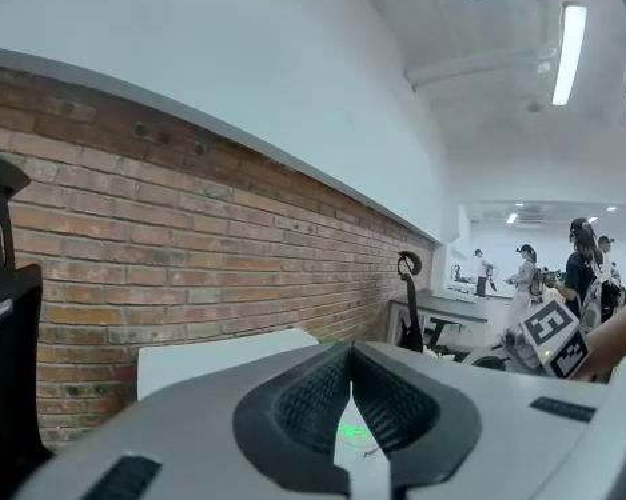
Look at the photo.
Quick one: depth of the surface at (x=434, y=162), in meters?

Roughly 2.016 meters from the viewpoint.

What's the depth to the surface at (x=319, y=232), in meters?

Looks like 1.006 meters.

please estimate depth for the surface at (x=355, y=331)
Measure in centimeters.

Around 131.8 centimeters.

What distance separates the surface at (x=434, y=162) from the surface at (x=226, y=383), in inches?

The distance is about 105.8 inches.

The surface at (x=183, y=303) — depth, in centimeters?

About 60.8 centimeters.

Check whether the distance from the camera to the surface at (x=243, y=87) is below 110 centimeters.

yes

